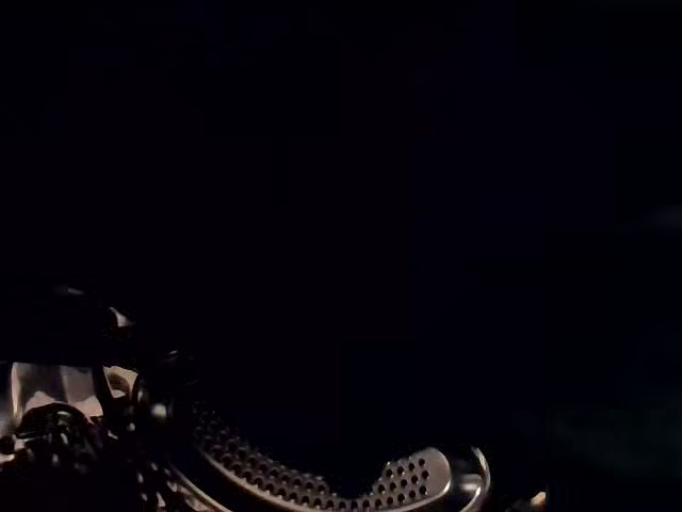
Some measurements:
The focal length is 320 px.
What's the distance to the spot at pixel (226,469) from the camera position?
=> I'd estimate 0.07 m.
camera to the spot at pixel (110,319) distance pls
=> Around 0.07 m.
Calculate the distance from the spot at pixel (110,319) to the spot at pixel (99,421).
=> 0.02 m or so.
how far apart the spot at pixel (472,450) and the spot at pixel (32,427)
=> The distance is about 0.09 m.
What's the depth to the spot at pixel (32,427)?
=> Around 0.06 m.
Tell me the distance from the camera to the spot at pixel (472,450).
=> It's 0.07 m away.
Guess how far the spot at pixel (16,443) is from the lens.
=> Estimated at 0.06 m.
